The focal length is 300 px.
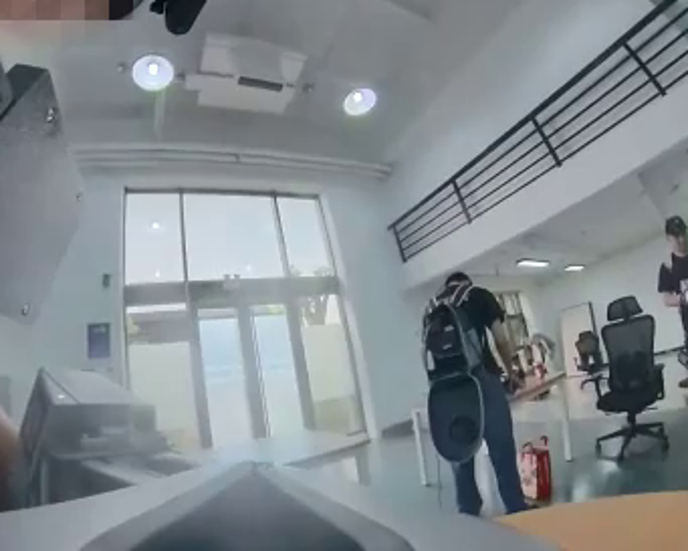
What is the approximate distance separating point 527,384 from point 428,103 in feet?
21.394

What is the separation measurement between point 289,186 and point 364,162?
7.260ft

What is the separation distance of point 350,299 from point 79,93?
24.868ft

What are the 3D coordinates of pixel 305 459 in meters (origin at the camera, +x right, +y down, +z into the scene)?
(-0.212, 1.271, 1.888)

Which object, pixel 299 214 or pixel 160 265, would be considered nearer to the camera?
pixel 160 265

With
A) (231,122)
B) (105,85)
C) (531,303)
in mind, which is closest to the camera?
(105,85)

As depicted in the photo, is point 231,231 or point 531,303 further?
point 531,303

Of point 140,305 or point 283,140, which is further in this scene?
point 283,140

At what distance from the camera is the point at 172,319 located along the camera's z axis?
519.5 centimetres

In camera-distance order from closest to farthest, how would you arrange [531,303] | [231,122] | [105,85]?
[105,85], [231,122], [531,303]

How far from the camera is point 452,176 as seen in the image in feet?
22.028

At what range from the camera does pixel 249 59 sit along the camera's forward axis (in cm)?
490.9

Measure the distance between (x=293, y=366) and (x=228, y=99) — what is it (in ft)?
18.788

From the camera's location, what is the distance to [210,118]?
244.96 inches

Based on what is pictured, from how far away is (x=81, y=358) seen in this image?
12.164 feet

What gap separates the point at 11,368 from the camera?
2.887 metres

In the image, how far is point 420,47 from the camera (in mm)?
6249

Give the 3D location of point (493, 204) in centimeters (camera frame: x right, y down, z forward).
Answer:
(297.2, -139.2, 603.7)

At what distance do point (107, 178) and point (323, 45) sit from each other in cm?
543.6

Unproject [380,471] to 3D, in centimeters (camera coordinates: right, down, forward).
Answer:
(74.3, 317.0, 453.9)

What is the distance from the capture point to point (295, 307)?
22.195 ft

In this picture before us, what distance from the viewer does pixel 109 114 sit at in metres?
5.074

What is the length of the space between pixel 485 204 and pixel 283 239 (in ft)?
14.647
